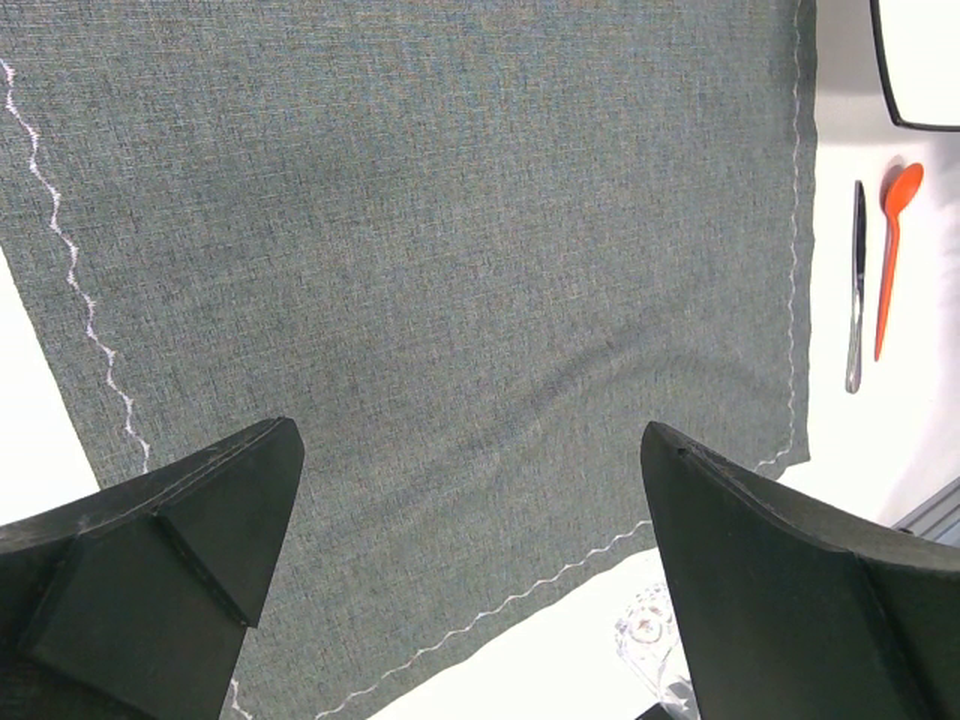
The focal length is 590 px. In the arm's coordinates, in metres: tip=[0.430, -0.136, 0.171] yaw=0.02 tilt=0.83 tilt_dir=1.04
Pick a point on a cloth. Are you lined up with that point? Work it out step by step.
Cloth: at (474, 239)
Going straight down, the gripper lands at: (323, 341)
Gap right in the image ≈ 0.083 m
Gap up in the image ≈ 0.047 m
Image right, in the arm's axes = (cos(yaw), sin(yaw)) = (cos(0.02), sin(0.02)) = (1.000, 0.020)
Image up, in the arm's axes = (-sin(yaw), cos(yaw)) = (-0.020, 1.000)
Move = gap right * image right + gap up * image up = 0.083 * (1.000, 0.020) + 0.047 * (-0.020, 1.000) = (0.082, 0.049) m
Target = tip + move = (0.430, -0.136) + (0.082, 0.049) = (0.512, -0.087) m
Distance to move = sqrt(0.082^2 + 0.049^2) = 0.096 m
Lined up (within 0.02 m)? 0.096 >= 0.02, so no
